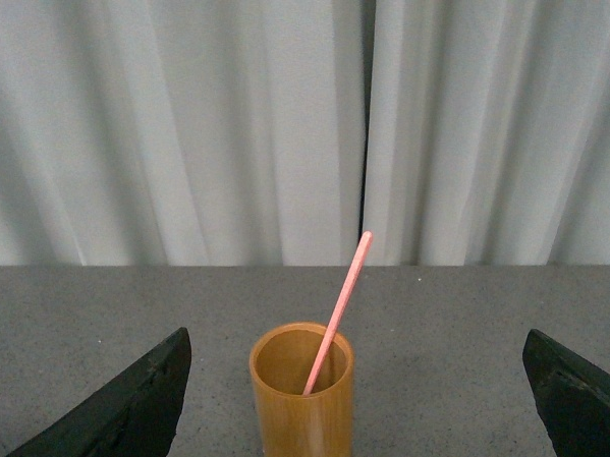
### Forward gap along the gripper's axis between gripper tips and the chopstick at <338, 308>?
18 cm

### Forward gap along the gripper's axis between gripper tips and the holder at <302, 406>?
11 cm

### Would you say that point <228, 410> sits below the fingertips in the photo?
yes

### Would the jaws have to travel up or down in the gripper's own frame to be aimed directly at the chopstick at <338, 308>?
down

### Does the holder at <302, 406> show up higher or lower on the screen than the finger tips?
lower

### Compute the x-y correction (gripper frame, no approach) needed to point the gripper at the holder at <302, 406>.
left: 2 cm and down: 17 cm

